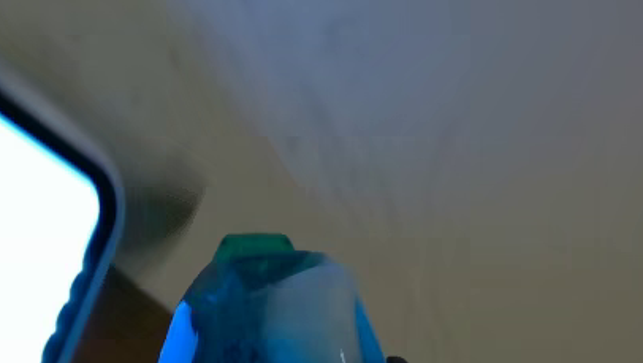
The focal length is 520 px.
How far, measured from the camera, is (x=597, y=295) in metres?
0.328

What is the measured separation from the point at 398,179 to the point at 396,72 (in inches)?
2.04

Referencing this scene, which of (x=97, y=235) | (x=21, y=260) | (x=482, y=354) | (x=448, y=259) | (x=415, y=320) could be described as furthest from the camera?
(x=482, y=354)

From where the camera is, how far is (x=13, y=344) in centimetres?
12.0

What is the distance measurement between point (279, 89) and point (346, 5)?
0.113 ft

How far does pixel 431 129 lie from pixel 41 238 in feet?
0.480

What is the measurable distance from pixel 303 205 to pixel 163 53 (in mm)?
94

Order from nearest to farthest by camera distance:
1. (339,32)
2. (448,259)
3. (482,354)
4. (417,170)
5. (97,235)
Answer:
1. (97,235)
2. (339,32)
3. (417,170)
4. (448,259)
5. (482,354)

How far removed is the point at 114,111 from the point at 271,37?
6.2 cm

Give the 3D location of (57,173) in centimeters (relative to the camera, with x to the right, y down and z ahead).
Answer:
(-7.4, -0.2, 13.7)

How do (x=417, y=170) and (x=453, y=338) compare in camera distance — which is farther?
(x=453, y=338)

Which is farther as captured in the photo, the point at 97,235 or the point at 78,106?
the point at 78,106

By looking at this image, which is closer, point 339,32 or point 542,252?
point 339,32

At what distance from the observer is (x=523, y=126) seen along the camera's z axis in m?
0.219

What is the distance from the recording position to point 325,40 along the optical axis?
0.173 metres

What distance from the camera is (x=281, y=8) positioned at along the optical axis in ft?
0.532

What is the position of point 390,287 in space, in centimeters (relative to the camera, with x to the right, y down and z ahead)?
(3.8, 6.0, 29.3)

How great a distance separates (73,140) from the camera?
0.474 feet

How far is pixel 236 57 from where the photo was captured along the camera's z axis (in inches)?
6.61

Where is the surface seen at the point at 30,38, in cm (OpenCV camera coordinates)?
(-9.0, -4.4, 15.3)

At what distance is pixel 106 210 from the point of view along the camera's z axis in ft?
0.498

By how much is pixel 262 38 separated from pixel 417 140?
0.078 m

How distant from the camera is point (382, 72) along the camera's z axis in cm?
18.7
